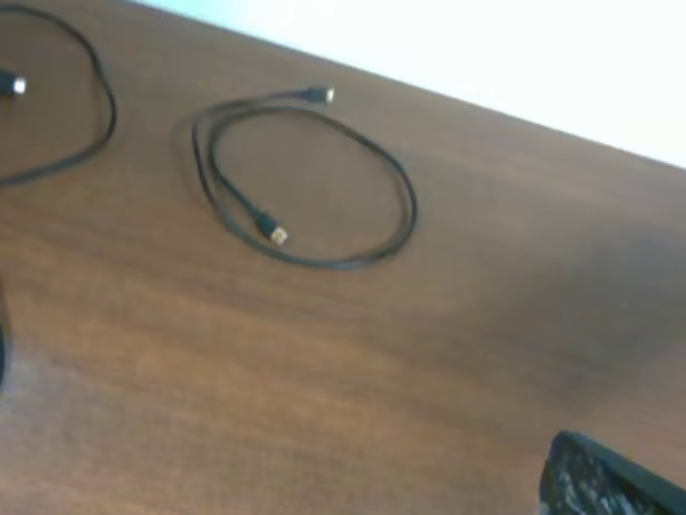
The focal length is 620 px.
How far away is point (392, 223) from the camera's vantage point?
598 millimetres

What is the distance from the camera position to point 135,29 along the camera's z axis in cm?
69.3

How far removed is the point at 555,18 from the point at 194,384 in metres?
0.585

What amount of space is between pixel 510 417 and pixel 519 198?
28.1 centimetres

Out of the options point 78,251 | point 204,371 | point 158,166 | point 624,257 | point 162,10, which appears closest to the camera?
point 204,371

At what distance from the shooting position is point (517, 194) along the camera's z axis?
2.280 ft

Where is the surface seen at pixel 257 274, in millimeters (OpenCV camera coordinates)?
(-71, 14, 503)

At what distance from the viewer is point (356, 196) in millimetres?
608

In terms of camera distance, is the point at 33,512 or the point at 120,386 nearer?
the point at 33,512

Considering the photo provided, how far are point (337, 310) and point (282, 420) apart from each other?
0.112m

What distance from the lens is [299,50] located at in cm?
76.8

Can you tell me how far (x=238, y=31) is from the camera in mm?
758

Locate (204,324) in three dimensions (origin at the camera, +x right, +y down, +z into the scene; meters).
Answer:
(-0.104, 0.050, 0.455)

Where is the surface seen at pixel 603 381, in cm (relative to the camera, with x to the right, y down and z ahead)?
(21.3, 10.2, 54.7)

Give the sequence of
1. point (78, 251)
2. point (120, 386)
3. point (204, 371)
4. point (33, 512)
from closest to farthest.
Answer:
point (33, 512) → point (120, 386) → point (204, 371) → point (78, 251)

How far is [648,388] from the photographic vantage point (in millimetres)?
559

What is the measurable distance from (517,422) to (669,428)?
139 millimetres

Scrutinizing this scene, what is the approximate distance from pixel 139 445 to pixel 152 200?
0.224 meters

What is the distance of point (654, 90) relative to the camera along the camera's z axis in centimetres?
78.2

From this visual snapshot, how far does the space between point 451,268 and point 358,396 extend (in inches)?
6.96

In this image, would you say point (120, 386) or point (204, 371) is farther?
point (204, 371)

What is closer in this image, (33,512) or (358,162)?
(33,512)

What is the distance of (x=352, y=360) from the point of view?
0.477m
